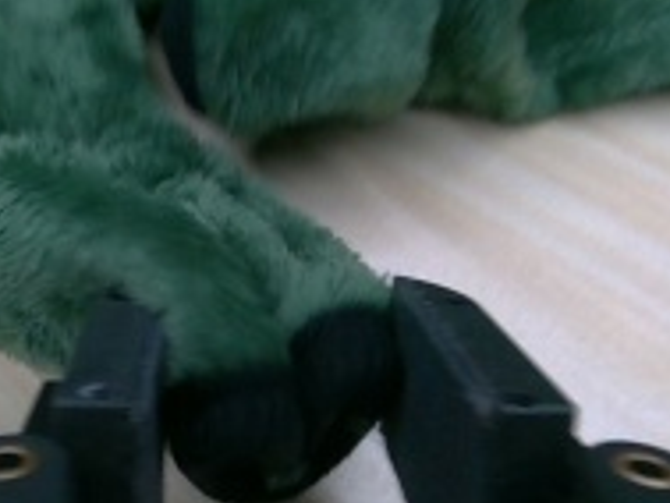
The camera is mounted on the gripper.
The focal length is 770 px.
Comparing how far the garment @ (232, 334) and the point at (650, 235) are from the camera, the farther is the point at (650, 235).
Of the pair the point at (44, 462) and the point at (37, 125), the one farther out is the point at (37, 125).
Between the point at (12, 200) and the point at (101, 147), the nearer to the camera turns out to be the point at (12, 200).
